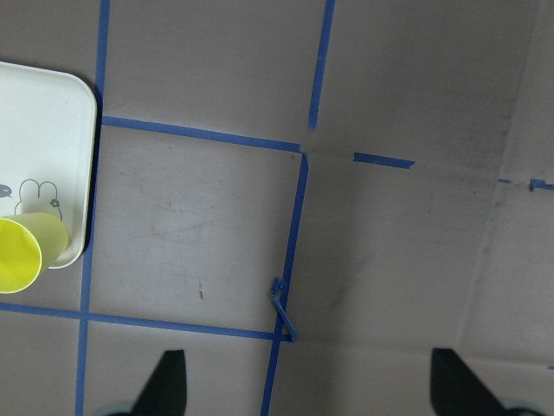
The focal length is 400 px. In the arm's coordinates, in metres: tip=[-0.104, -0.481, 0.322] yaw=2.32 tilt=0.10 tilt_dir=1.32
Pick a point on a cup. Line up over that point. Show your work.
Cup: at (33, 238)
Going straight down, the gripper lands at: (275, 207)
Offset right in the picture ≈ -0.239 m
Offset up in the picture ≈ -0.011 m
Picture right, in the arm's axes = (cos(yaw), sin(yaw)) = (cos(2.32), sin(2.32)) = (-0.681, 0.732)
Picture up, in the arm's axes = (-sin(yaw), cos(yaw)) = (-0.732, -0.681)
Move = offset right × picture right + offset up × picture up = -0.239 × (-0.681, 0.732) + (-0.011) × (-0.732, -0.681) = (0.171, -0.167) m
New position = tip + move = (-0.104, -0.481) + (0.171, -0.167) = (0.067, -0.648) m
Length of the move = √(0.171² + (-0.167)²) = 0.239 m
Lined up to begin with (within 0.02 m)? 0.239 ≥ 0.02, so no
